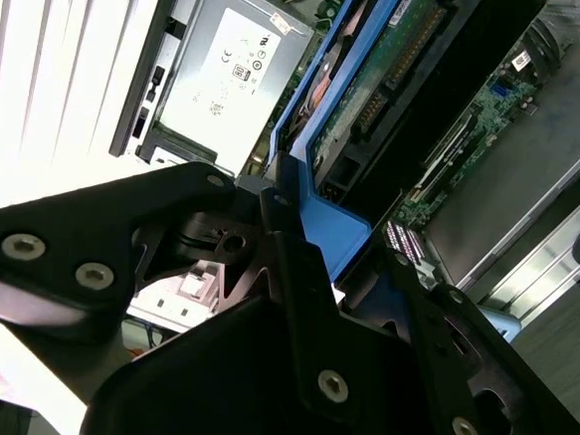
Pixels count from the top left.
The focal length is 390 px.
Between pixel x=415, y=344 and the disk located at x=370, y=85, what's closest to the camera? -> pixel x=415, y=344
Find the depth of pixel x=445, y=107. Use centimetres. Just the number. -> 11.8
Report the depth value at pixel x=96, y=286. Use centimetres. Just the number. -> 6.6
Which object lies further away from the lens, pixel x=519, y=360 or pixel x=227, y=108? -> pixel x=227, y=108
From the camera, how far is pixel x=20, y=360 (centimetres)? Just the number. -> 6.6
